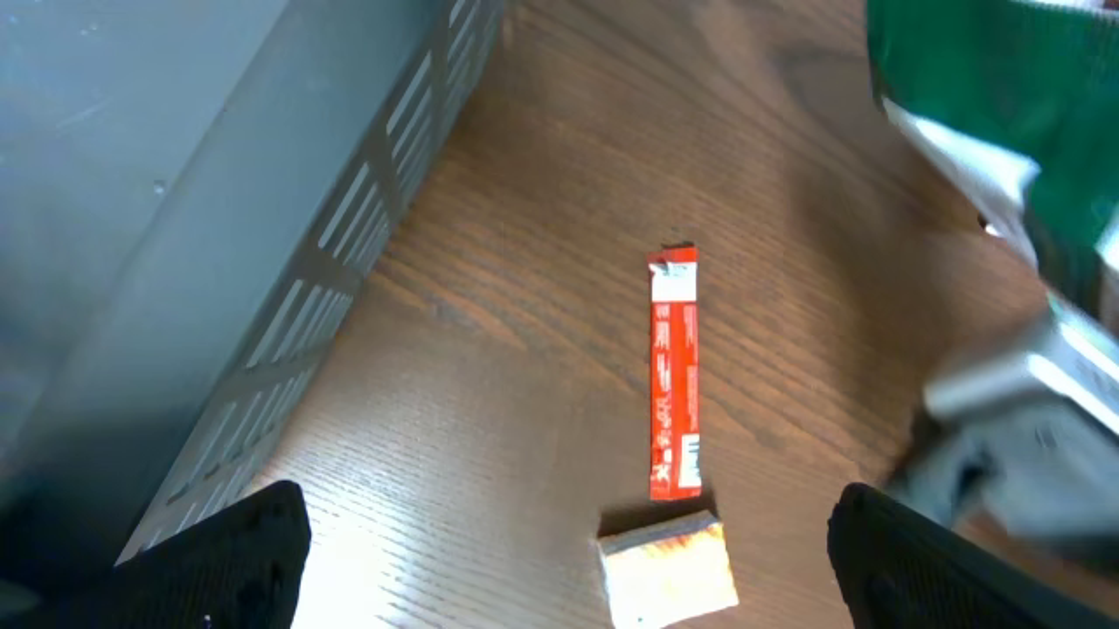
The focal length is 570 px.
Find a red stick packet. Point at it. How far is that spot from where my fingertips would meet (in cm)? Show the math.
Where the fingertips would meet: pixel (558, 515), depth ≈ 9.5 cm
Red stick packet: pixel (674, 331), depth ≈ 35.5 cm
Forward = object depth - fingertip depth = 35.5 - 9.5 = 26.0 cm
Right of the fingertips ≈ 7.0 cm
Down from the fingertips ≈ -2.3 cm
Distance = √(forward² + right² + down²) = √(26.0² + 7.0² + (-2.3)²) = 27.0 cm
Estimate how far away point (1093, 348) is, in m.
0.159
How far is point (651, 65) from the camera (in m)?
0.372
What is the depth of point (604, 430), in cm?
35.3
